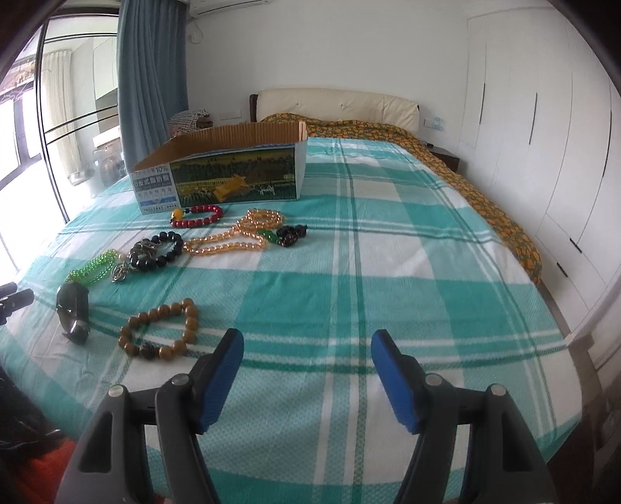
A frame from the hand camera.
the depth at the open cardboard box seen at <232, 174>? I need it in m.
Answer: 0.31 m
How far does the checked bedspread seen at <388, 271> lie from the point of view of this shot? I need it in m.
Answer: 0.22 m
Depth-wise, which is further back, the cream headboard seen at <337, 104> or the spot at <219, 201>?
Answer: the cream headboard seen at <337, 104>
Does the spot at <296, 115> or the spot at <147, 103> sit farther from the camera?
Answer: the spot at <296, 115>
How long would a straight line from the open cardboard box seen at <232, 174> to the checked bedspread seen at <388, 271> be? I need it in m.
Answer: 0.24 m
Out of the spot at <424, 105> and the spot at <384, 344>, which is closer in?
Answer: the spot at <384, 344>
